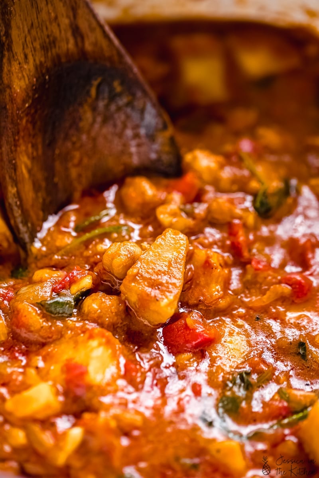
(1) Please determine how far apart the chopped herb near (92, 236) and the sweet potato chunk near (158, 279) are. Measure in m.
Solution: About 0.033 m
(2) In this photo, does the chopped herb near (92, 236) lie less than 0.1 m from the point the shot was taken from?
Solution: No
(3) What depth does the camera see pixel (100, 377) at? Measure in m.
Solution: About 0.159 m
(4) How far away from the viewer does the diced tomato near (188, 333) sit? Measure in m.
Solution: About 0.171 m
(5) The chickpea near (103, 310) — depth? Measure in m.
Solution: About 0.171 m
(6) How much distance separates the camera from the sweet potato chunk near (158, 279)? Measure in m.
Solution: About 0.168 m
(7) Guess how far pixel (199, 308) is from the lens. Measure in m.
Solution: About 0.182 m
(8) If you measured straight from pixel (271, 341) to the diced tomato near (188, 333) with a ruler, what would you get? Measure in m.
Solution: About 0.023 m
